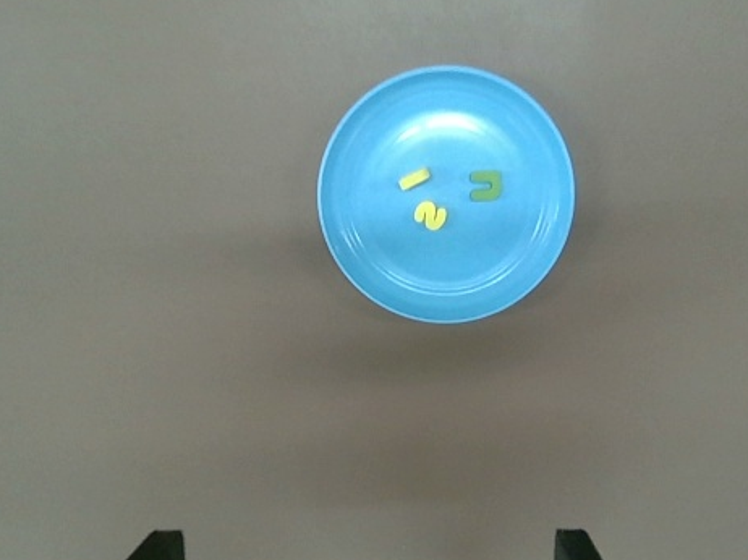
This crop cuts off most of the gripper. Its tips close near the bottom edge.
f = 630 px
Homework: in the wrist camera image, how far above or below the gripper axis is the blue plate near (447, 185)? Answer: up: 5.1 inches
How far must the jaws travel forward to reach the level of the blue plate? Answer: 13.6 inches
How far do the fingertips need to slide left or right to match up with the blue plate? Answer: right: 1.5 inches
